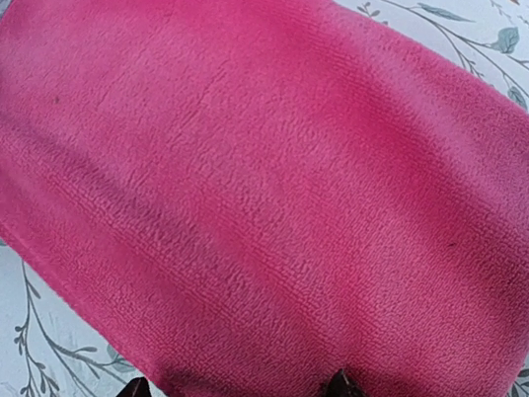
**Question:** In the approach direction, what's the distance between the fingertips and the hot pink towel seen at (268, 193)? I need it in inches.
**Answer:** 1.3

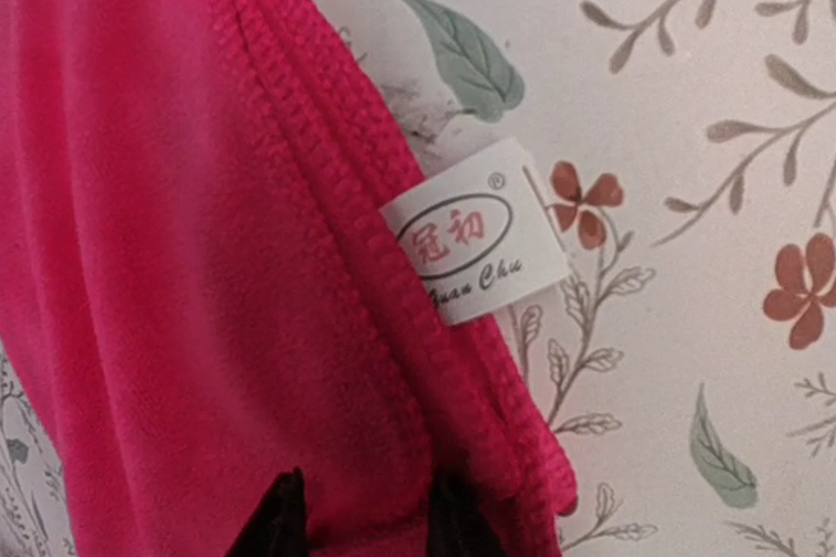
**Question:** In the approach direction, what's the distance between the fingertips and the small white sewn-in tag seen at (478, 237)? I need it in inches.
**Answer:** 0.5

